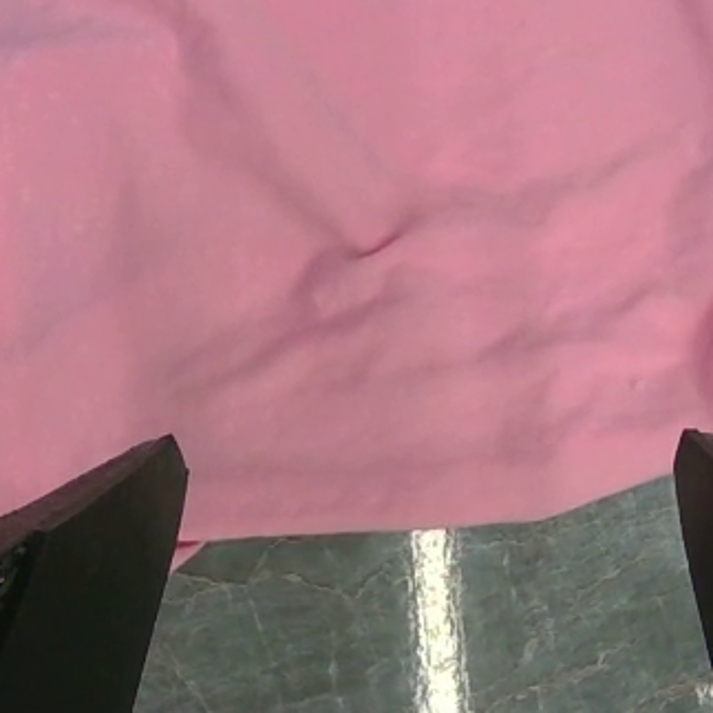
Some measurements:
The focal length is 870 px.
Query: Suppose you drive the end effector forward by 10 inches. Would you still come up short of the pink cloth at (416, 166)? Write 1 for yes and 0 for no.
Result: 0
